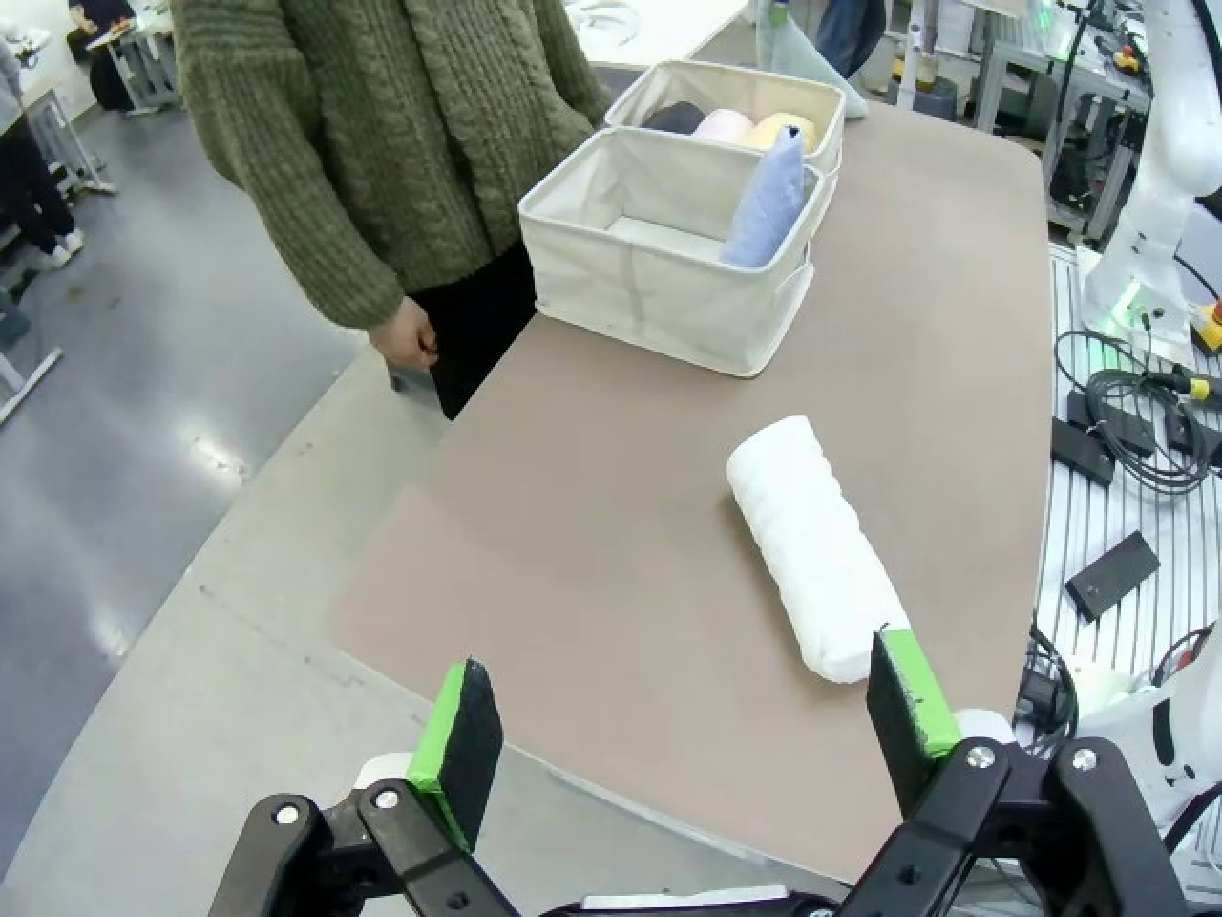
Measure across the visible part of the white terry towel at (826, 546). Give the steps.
Actual size ≈ 8.0 cm
Opposite edges: (769, 572), (860, 532)
Size in the image = √((860 − 769)² + (572 − 532)²) = 99 px
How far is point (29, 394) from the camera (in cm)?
214.9
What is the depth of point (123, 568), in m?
1.663
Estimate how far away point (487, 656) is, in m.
0.558
